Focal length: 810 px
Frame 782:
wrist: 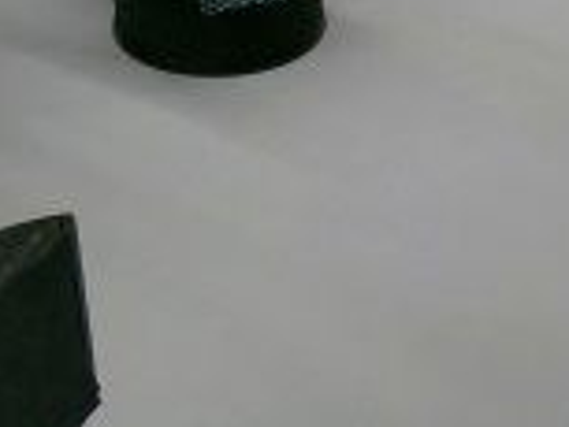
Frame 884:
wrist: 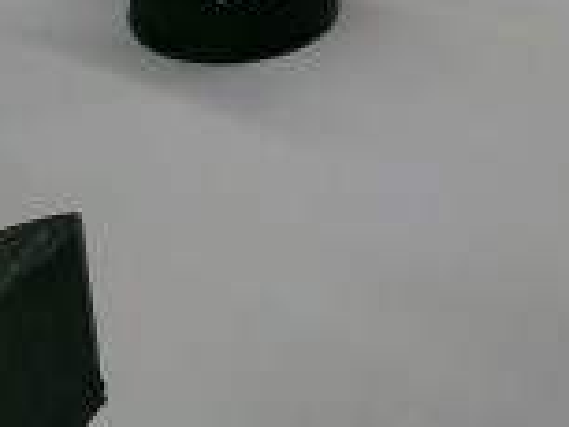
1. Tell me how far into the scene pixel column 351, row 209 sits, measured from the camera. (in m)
0.235 m
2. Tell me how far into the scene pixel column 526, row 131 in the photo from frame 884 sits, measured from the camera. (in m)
0.256 m
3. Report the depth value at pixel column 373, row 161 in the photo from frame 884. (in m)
0.251 m
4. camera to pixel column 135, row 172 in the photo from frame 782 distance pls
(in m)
0.258 m
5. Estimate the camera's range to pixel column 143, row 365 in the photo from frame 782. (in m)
0.202 m
